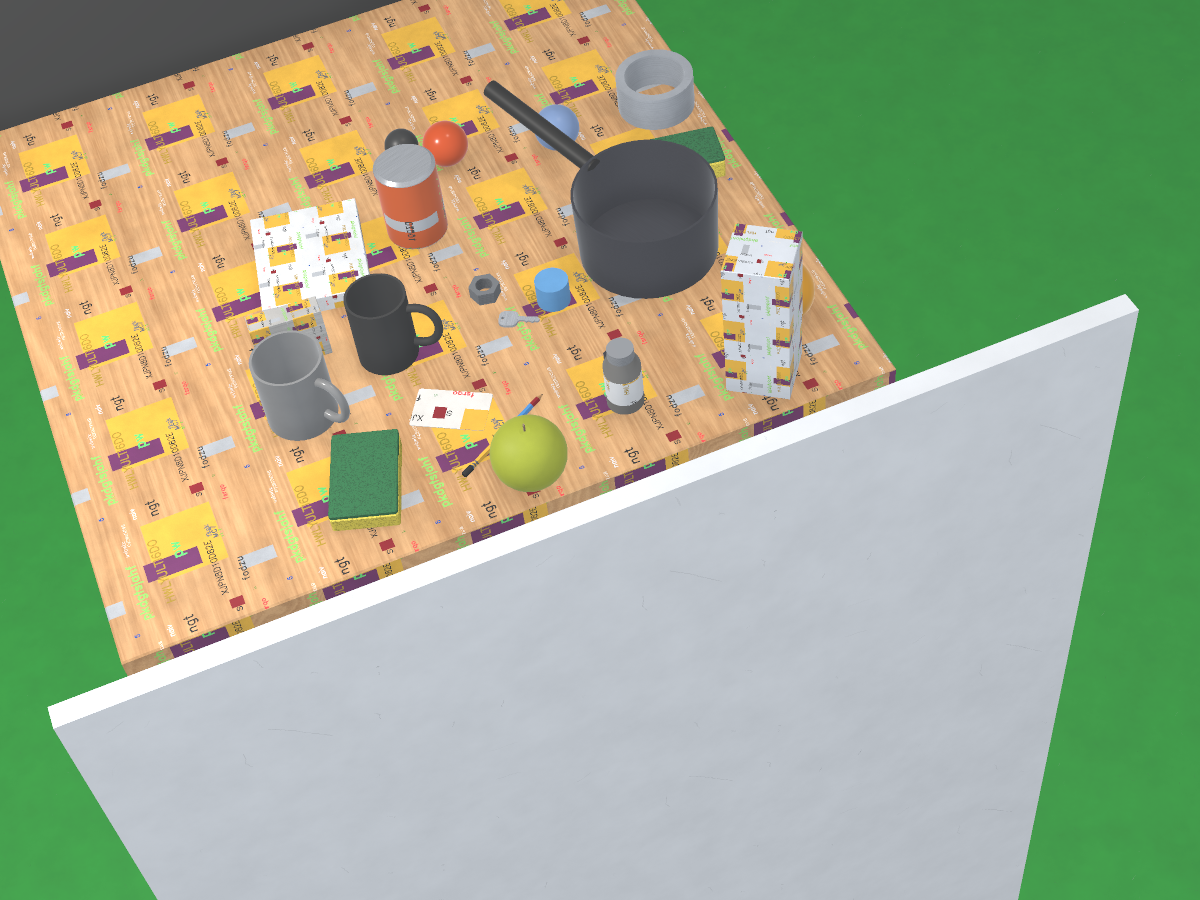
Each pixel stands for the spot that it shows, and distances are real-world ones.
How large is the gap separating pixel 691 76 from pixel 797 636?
91.4 cm

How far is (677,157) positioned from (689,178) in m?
0.03

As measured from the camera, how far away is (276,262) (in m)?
2.25

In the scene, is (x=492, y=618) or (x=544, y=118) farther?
(x=544, y=118)

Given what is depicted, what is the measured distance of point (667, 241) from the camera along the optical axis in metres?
2.12

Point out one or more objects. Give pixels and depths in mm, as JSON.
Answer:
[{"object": "box", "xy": [309, 254], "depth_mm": 2255}, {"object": "key", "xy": [514, 319], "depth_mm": 2188}]

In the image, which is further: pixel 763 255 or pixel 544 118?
pixel 544 118

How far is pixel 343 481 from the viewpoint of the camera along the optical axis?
6.659 feet

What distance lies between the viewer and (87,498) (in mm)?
2079

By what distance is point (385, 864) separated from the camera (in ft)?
5.61

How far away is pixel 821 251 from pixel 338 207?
129.2cm

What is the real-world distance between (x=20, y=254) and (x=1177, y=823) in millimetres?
1728

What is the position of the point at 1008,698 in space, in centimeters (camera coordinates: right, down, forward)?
(42.6, 25.9, 197.0)

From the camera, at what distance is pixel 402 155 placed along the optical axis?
7.289ft

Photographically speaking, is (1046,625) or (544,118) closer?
(1046,625)

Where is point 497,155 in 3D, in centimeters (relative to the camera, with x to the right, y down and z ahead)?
(-12.9, -37.0, 237.0)

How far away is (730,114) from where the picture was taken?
362.1 cm

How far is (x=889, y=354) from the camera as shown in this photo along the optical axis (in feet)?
10.54
